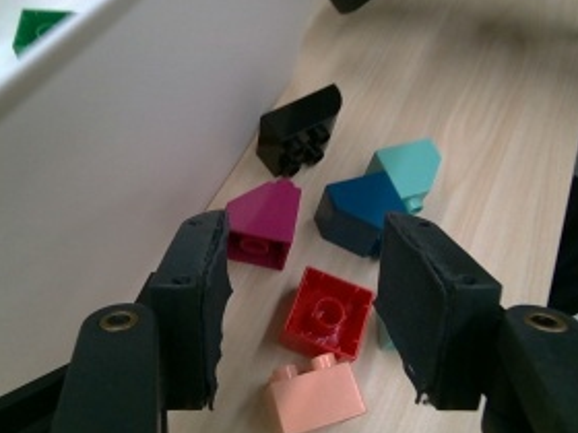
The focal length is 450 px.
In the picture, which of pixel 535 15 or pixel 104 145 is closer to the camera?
pixel 104 145

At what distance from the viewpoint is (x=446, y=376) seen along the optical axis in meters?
0.078

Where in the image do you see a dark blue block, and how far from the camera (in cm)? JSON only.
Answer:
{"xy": [362, 211], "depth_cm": 20.5}

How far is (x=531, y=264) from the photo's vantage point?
239 mm

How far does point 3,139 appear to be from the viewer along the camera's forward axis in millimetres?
74

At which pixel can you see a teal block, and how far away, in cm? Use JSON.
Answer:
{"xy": [407, 165], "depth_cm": 22.1}

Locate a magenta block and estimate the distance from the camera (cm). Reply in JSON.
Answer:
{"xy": [265, 225], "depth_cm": 19.4}

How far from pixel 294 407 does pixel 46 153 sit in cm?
11.9

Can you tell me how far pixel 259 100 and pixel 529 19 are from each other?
25.0 centimetres

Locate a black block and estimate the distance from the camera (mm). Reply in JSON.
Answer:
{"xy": [300, 130], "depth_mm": 223}

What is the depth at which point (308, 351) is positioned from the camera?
19.2cm

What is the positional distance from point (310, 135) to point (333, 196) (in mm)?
42

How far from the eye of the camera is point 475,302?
7.4cm

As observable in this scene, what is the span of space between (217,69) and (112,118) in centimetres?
5.7

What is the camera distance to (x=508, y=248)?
0.243 metres

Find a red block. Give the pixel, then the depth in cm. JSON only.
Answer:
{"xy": [327, 312], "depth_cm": 19.6}

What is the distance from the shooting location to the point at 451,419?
19.4 centimetres

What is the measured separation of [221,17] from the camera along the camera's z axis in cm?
13.4

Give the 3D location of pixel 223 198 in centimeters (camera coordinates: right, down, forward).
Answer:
(-3.4, -0.9, 23.3)

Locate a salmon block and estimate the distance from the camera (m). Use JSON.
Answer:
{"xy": [316, 398], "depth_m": 0.161}

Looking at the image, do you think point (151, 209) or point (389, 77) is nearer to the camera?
point (151, 209)

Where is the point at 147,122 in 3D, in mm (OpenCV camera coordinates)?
(-39, -26, 121)

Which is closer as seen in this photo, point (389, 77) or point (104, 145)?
point (104, 145)
